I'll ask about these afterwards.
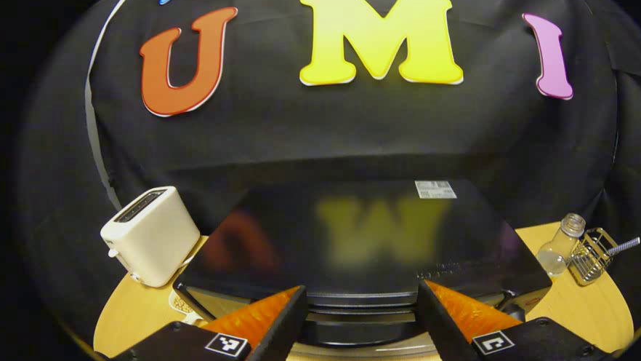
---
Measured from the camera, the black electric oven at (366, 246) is 6.8 in away.
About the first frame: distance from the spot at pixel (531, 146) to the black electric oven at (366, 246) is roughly 20.0 in
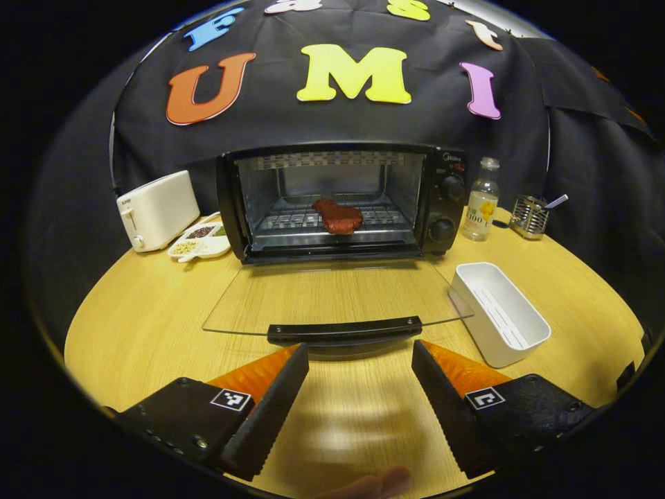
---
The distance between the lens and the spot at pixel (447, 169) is 9.1 in.
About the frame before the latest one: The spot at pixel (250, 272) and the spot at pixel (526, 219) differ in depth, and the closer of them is the spot at pixel (250, 272).
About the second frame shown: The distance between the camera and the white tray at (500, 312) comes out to 7.8 in.
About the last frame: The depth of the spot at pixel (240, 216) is 10.9 in.
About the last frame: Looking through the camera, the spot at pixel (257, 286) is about 11.5 in away.
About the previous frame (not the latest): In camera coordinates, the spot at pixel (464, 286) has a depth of 4.5 in.
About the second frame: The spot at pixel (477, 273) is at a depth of 9.5 in.
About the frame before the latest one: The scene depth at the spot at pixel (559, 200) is 15.5 in.
